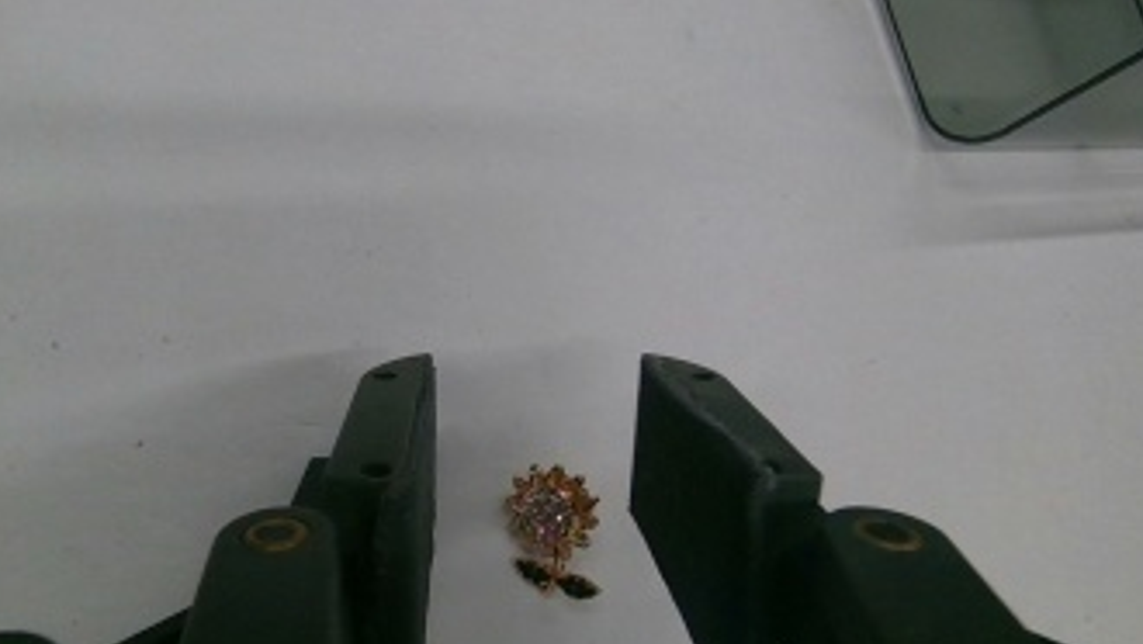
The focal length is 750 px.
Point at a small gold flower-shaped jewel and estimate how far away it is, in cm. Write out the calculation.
Pixel: (552, 528)
Endpoints: (550, 469), (550, 590)
Span in the image = 590 − 469 = 121 px
True span ≈ 2.0 cm
Depth = focal length × true span ÷ span in the image = 750 × 2.0 ÷ 121 = 12.4 cm
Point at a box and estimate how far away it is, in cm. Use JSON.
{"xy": [1033, 67], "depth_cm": 15.7}
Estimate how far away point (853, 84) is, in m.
0.18
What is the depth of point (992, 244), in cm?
18.1
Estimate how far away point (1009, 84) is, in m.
0.16
